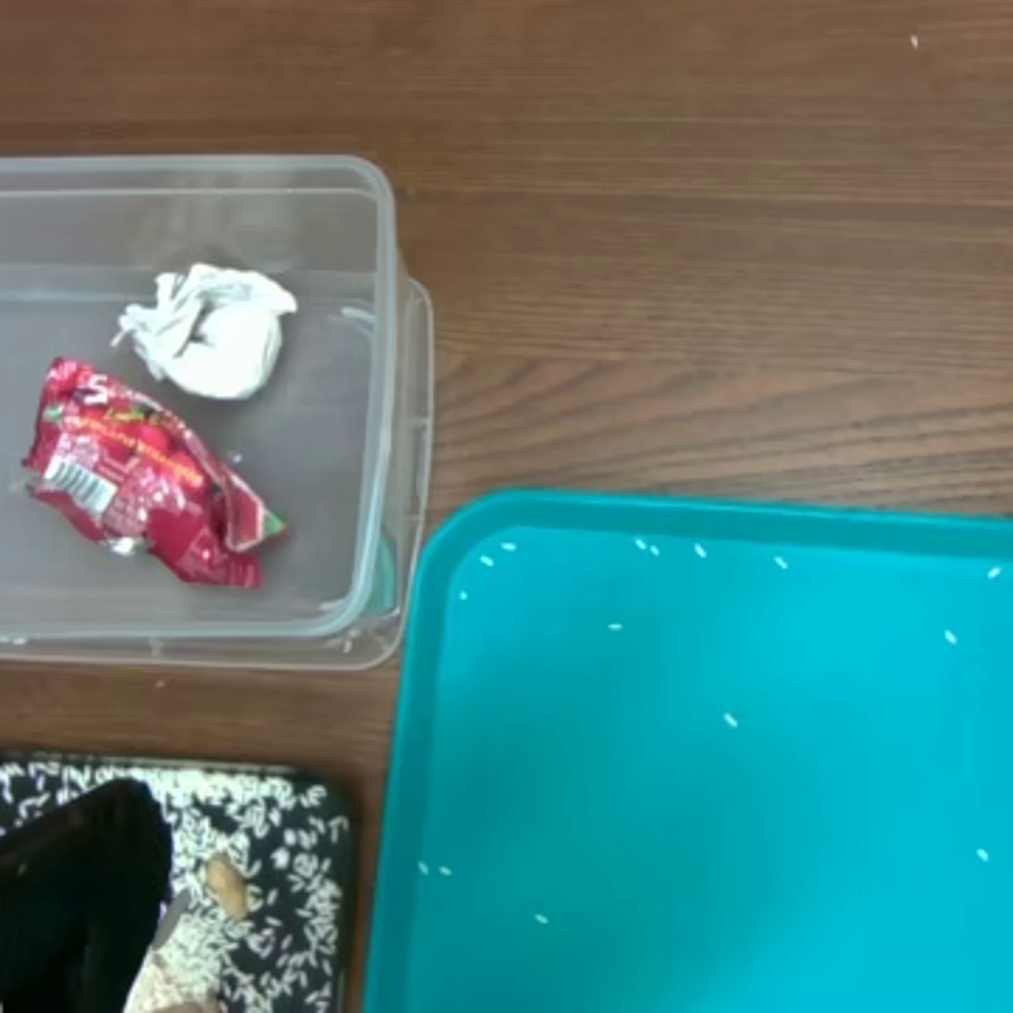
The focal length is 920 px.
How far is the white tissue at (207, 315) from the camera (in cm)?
41.5
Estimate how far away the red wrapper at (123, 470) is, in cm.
41.1
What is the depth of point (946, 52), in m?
0.471
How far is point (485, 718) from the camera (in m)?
0.402
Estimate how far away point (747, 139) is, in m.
0.464
